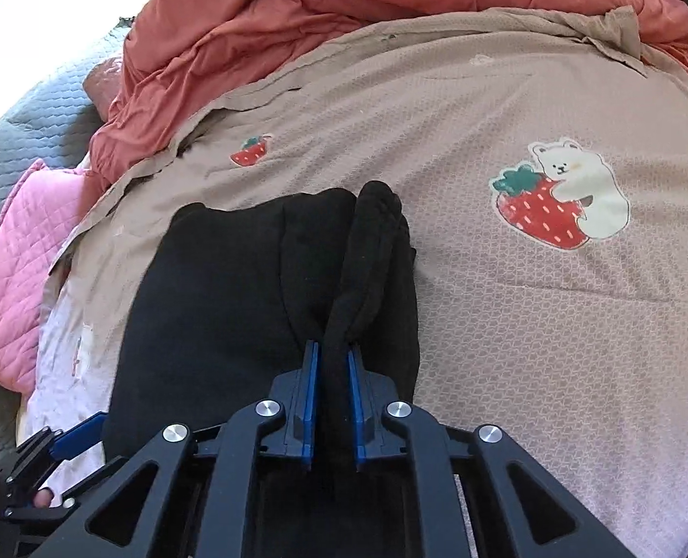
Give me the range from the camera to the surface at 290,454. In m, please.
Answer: 0.062
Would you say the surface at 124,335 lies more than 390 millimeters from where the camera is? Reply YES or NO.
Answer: NO
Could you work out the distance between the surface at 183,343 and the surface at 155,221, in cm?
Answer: 28.8
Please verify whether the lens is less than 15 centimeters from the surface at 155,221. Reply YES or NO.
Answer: NO
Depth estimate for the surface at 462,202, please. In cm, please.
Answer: 17.2
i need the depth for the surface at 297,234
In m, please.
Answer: 0.142
